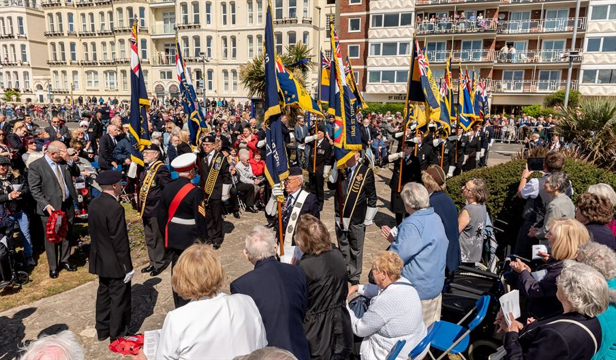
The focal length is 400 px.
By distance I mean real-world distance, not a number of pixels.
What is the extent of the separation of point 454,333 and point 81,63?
218 feet

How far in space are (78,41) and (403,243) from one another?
67.0 m

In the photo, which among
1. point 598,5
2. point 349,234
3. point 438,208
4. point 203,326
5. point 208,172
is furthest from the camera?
point 598,5

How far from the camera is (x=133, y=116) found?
7.62 meters

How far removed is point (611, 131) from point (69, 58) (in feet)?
220

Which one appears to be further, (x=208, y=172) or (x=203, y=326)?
(x=208, y=172)

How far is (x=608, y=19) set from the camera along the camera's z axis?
1529 inches

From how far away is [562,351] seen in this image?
2641 mm

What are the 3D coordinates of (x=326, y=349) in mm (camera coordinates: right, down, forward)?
(173, 1559, 3719)

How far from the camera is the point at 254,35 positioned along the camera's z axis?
4903cm

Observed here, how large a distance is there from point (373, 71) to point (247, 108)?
1643 centimetres

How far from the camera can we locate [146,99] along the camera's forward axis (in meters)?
7.88

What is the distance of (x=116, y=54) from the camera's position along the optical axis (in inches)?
2199

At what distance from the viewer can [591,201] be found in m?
4.51

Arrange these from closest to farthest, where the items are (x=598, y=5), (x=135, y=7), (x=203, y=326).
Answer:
(x=203, y=326) < (x=598, y=5) < (x=135, y=7)

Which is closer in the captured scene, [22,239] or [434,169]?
[434,169]

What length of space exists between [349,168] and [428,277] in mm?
2828

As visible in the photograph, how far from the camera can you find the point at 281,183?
5.58m

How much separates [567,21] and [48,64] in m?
67.8

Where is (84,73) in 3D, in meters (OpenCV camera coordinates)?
(-32.36, -15.32, 58.41)

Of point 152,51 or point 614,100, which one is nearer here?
point 614,100

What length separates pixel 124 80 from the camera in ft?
182

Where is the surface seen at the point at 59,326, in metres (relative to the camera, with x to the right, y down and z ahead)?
(-3.36, 1.99, 5.47)
